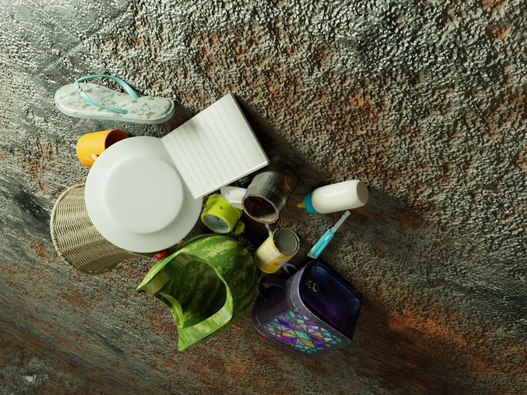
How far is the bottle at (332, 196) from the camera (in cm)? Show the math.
Opposite edges: (297, 205), (368, 191)
True size parallel to the image plane ~ 13.4 cm
Size in pixels = sqrt((368 - 297)**2 + (205 - 191)**2) = 72 px
Focal length ~ 500 px
Distance from the camera = focal length * true size / size in pixels = 500 * 13.4 / 72 = 93.1 cm
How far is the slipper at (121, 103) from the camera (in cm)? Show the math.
Opposite edges: (55, 92), (174, 104)
True size parallel to the image plane ~ 22.9 cm
Size in pixels = sqrt((174 - 55)**2 + (104 - 92)**2) = 120 px
Distance from the camera = focal length * true size / size in pixels = 500 * 22.9 / 120 = 95.4 cm
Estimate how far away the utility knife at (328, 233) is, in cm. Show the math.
Opposite edges: (348, 210), (310, 258)
True size parallel to the image plane ~ 12.4 cm
Size in pixels = sqrt((348 - 310)**2 + (258 - 210)**2) = 61 px
Distance from the camera = focal length * true size / size in pixels = 500 * 12.4 / 61 = 101.6 cm
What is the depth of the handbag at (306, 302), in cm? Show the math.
Opposite edges: (253, 307), (360, 307)
True size parallel to the image plane ~ 24.5 cm
Size in pixels = 360 - 253 = 107 px
Distance from the camera = focal length * true size / size in pixels = 500 * 24.5 / 107 = 114.5 cm
